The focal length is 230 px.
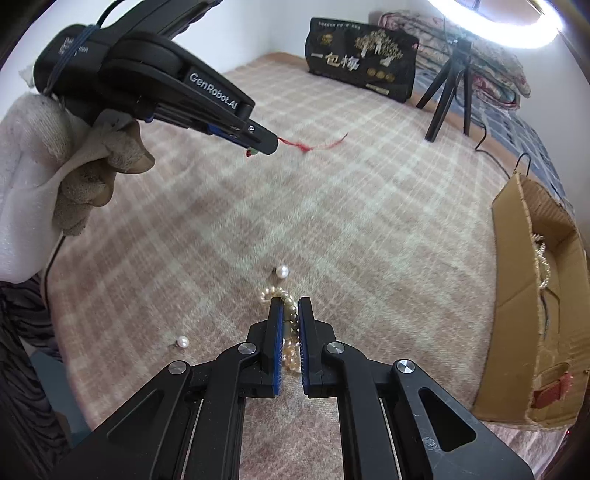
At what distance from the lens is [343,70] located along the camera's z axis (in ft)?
1.158

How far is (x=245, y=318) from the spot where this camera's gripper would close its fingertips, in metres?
0.040

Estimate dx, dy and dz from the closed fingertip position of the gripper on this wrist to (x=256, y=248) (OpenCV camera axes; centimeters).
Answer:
(-2.8, -3.4, 4.7)

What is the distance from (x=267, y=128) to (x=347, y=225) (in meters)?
0.176

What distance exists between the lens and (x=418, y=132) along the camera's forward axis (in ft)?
0.912

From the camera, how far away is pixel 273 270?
166 millimetres

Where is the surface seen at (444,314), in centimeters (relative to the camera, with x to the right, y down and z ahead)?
(12.1, 5.4, 14.2)

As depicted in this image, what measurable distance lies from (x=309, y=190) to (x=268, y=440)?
206 mm

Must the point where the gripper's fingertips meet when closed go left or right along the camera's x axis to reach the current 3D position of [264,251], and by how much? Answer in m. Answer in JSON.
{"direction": "left", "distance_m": 0.021}

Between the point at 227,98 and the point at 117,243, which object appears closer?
the point at 227,98

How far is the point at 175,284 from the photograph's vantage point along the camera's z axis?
16.3 centimetres

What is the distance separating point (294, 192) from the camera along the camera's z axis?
0.675 feet

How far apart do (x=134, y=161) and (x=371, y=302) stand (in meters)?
0.178

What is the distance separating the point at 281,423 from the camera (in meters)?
0.111

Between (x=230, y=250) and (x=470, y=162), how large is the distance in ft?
1.158

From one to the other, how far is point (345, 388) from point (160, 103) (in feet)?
0.502

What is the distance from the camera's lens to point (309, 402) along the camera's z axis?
4.66 inches

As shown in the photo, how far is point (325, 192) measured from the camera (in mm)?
205

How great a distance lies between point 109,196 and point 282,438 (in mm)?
184

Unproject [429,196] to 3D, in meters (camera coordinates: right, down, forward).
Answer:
(0.147, -0.051, 0.205)

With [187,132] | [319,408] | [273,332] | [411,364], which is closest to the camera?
[411,364]

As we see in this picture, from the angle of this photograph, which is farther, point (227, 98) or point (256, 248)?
point (256, 248)

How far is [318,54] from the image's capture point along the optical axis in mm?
355

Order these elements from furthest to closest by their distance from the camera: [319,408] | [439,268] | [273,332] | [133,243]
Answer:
[133,243] → [439,268] → [319,408] → [273,332]

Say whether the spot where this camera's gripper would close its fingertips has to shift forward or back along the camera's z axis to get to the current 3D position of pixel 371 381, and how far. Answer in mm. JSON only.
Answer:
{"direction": "back", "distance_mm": 70}

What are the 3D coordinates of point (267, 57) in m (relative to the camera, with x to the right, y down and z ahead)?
(-0.064, -0.520, 0.468)
